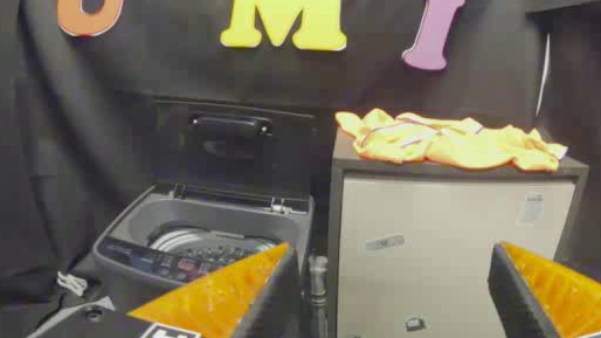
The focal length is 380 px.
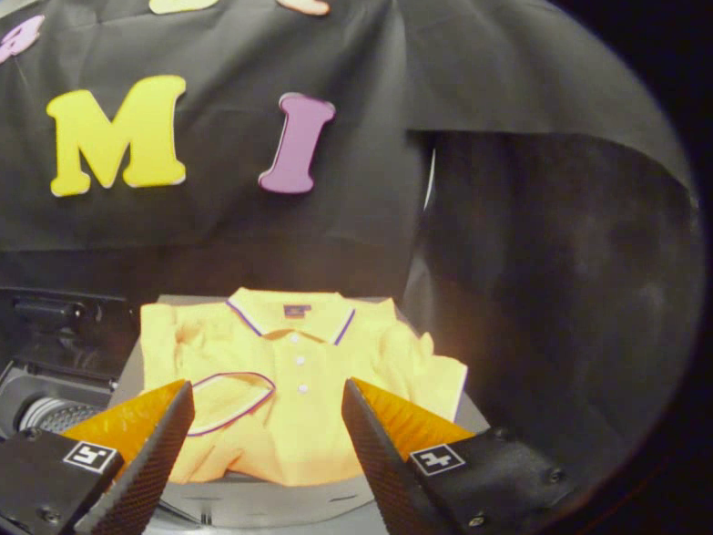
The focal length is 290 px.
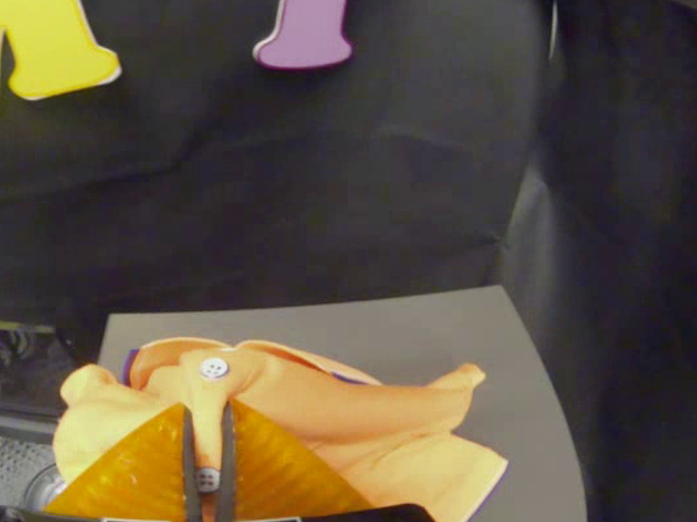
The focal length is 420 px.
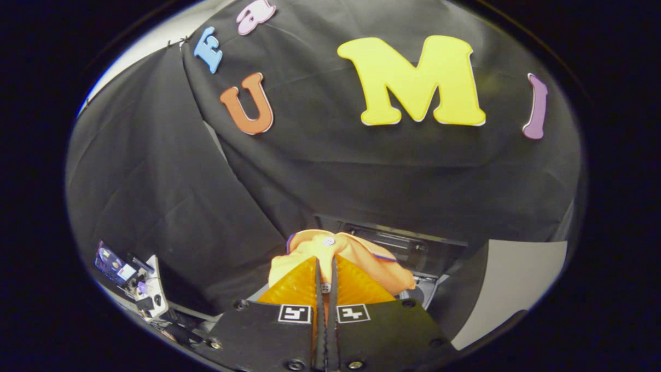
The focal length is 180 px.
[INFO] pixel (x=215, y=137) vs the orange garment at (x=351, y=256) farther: pixel (x=215, y=137)
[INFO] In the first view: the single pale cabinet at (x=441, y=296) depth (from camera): 562 millimeters
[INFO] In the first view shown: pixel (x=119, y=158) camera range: 1173 millimeters
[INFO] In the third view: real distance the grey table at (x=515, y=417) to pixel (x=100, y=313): 777 millimeters
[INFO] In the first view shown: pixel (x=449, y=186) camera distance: 479 millimeters
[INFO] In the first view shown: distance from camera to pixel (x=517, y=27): 917 millimeters
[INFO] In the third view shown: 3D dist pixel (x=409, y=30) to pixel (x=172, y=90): 330 millimeters
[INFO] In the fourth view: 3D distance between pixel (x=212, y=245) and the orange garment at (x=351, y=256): 1186 millimeters
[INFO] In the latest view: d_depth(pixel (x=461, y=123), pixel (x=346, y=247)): 202 millimeters
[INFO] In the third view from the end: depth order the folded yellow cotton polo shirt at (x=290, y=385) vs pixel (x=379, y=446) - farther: the folded yellow cotton polo shirt at (x=290, y=385)
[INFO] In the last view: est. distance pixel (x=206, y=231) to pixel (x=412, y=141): 1207 millimeters
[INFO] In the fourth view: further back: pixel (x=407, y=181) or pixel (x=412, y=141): pixel (x=407, y=181)
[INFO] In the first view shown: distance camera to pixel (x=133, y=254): 624 millimeters
